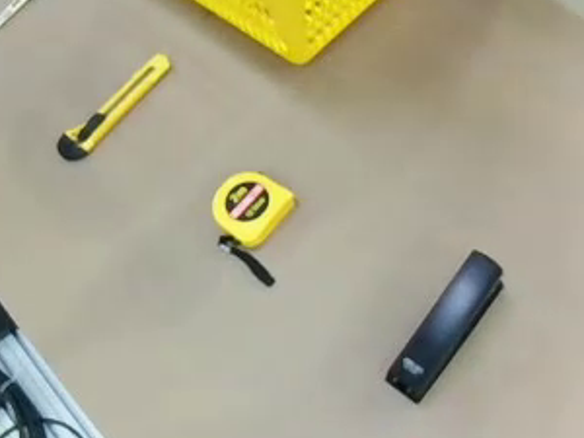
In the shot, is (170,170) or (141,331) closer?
(141,331)

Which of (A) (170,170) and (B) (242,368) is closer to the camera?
(B) (242,368)

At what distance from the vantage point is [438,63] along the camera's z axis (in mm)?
656

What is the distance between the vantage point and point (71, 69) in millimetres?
728

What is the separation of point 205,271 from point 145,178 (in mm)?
116

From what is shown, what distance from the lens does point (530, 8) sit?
2.194 feet

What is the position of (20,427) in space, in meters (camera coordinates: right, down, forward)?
(-0.288, 0.224, 0.700)

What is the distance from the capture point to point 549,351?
527 mm

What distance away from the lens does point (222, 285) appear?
0.59m

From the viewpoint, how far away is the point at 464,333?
50.4 cm

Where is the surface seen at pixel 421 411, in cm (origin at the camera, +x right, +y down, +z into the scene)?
(10.1, 14.5, 52.3)

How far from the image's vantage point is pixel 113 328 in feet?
1.94

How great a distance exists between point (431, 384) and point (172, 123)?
1.134 ft

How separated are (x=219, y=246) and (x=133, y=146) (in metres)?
0.14

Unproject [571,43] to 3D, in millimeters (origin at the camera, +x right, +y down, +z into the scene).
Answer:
(275, -170, 643)

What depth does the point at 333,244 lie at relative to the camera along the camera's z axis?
59.3 cm

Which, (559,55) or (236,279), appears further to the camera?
(559,55)

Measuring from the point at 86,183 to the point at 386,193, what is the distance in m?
0.28

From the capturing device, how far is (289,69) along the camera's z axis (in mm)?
678

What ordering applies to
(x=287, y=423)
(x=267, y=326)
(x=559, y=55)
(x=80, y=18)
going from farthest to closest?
(x=80, y=18) > (x=559, y=55) > (x=267, y=326) > (x=287, y=423)

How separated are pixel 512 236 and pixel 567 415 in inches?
6.01

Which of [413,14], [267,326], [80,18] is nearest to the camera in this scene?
[267,326]

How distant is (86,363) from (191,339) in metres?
0.10
